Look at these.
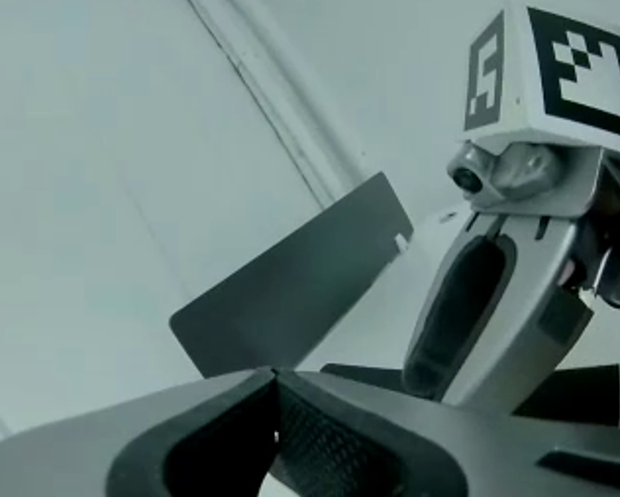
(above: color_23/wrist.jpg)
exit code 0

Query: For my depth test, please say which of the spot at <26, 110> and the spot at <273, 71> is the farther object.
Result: spot at <273, 71>
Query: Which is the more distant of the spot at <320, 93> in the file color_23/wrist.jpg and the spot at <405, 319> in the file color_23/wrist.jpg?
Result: spot at <320, 93> in the file color_23/wrist.jpg
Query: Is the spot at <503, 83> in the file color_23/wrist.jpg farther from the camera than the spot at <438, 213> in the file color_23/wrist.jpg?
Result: No
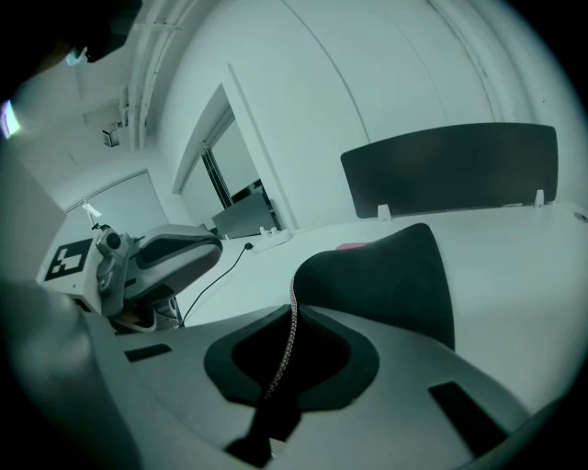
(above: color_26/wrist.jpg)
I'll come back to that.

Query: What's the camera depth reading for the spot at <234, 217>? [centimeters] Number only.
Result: 93.6
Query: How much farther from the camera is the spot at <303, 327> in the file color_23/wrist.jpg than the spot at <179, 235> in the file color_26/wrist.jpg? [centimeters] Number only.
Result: 54.7
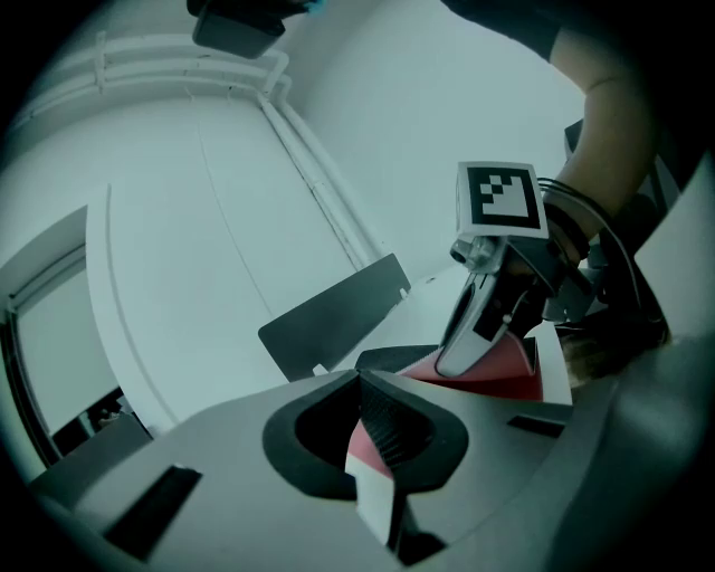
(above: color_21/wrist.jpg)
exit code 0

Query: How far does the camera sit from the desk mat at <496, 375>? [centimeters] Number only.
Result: 11.3
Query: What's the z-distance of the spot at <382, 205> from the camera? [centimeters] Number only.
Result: 97.6
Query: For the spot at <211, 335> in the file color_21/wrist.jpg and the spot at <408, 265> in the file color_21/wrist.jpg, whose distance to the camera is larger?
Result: spot at <408, 265> in the file color_21/wrist.jpg
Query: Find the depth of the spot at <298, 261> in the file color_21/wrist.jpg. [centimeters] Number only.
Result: 72.4
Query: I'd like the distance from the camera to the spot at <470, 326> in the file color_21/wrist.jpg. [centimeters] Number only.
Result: 11.3
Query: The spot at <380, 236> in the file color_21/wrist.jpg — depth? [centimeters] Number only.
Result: 102.5
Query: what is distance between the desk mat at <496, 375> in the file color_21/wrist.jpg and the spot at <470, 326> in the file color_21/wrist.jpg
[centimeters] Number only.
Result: 5.9
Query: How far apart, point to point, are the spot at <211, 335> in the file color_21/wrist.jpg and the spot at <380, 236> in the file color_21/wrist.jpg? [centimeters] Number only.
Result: 97.4
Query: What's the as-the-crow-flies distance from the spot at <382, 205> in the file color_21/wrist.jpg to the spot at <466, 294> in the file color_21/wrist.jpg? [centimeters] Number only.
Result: 97.2
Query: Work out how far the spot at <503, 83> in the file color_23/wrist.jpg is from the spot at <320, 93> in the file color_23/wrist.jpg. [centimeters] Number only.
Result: 102.6
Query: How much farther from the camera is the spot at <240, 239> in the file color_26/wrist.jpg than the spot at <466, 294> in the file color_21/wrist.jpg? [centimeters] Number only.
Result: 87.2
